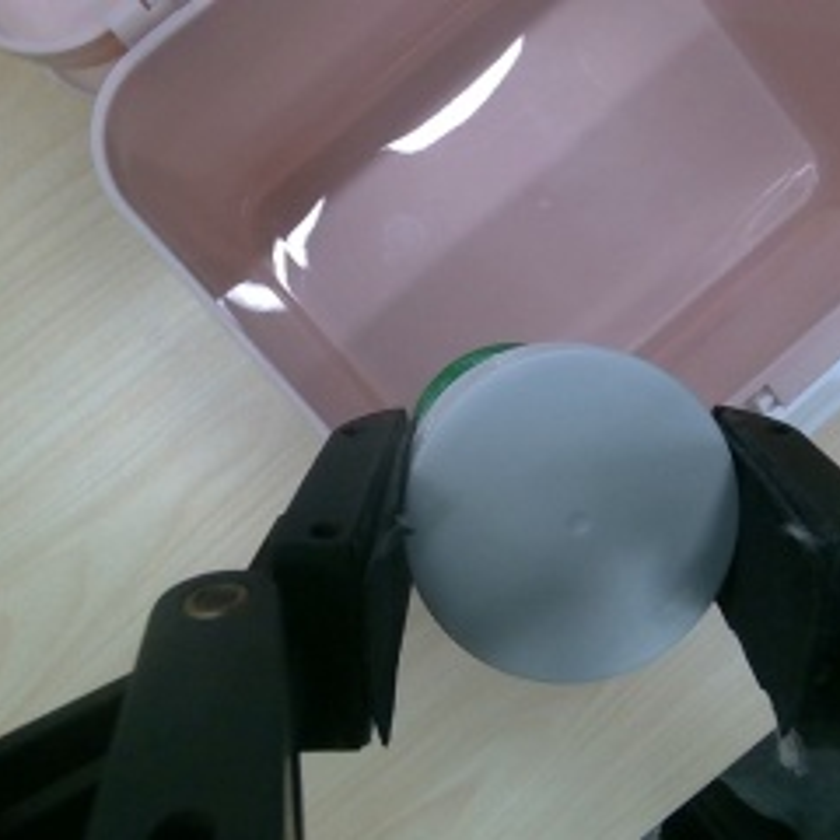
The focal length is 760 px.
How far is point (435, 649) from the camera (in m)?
0.323
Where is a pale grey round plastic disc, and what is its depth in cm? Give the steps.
Pixel: (572, 505)
Edge pixels: (572, 344), (572, 680)
Size in pixels = 680 − 344 = 336 px
Physical size ≈ 4.1 cm
Distance = focal length × physical size / size in pixels = 760 × 4.1 / 336 = 9.3 cm
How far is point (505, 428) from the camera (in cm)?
8.9
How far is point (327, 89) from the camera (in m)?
0.283
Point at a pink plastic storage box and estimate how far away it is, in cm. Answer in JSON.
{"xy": [432, 180], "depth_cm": 30.2}
